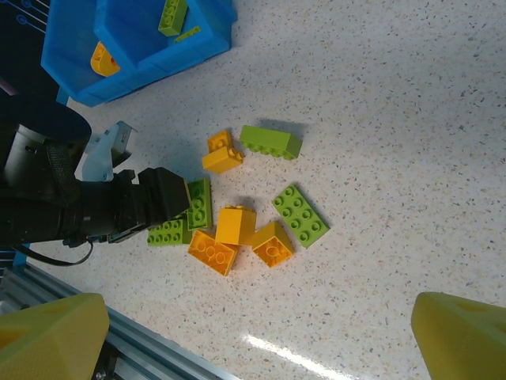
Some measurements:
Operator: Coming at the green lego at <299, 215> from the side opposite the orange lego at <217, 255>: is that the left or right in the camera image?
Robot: Right.
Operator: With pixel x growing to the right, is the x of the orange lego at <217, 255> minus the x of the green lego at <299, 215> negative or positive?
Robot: Negative.
